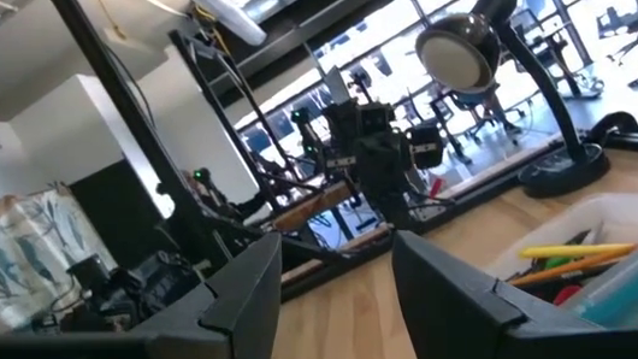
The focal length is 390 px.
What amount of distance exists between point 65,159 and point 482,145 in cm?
356.3

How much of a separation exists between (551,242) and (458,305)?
17.29 inches

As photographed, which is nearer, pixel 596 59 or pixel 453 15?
pixel 453 15

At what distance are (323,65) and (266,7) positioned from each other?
2.802 feet

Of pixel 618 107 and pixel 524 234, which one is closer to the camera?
pixel 524 234

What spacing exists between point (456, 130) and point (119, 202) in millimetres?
2959

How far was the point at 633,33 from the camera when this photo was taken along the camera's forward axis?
139.31 inches

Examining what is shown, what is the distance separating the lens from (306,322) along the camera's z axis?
63.9cm

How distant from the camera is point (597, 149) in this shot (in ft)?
1.962

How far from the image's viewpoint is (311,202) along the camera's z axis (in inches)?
67.48

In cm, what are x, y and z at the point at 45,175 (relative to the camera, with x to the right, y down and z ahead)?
(-232.6, -3.5, 324.7)

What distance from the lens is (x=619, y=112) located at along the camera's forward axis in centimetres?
66.7

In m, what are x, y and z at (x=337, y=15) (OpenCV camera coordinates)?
(0.197, -1.754, 4.221)

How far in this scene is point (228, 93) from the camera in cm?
387.4

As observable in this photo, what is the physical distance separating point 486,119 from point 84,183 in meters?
3.447

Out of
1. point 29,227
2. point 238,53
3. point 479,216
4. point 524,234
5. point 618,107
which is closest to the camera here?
point 524,234

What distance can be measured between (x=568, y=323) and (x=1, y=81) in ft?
13.712

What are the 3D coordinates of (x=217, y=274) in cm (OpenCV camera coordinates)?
(-2.1, 1.9, 7.8)

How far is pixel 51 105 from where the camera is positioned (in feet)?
10.649

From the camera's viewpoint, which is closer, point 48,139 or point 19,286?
point 19,286

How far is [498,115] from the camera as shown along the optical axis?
3.573 metres

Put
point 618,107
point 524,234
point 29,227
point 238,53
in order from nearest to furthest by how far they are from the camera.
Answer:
point 524,234 → point 29,227 → point 618,107 → point 238,53

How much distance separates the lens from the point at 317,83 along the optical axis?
4.216 metres
